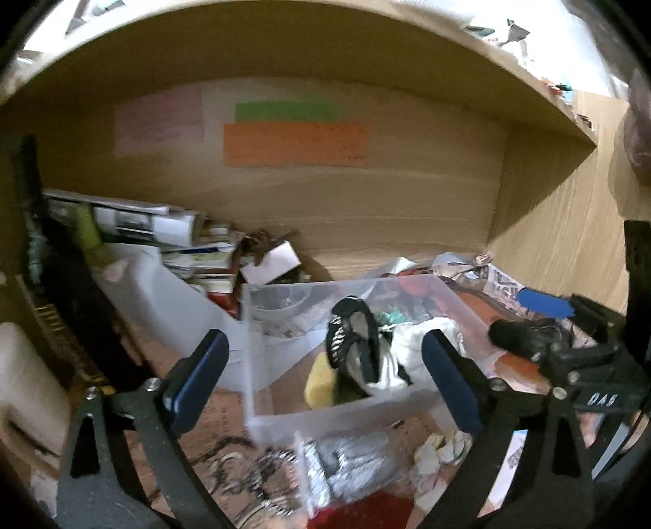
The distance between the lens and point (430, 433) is 188 mm.
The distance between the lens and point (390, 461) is 152 mm.
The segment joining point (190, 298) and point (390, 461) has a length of 246 mm.
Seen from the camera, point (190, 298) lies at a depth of 233 mm.
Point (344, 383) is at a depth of 198 mm.
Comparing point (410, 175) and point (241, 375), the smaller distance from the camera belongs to point (241, 375).
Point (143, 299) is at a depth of 194 mm.
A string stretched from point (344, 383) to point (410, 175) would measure 319 mm.
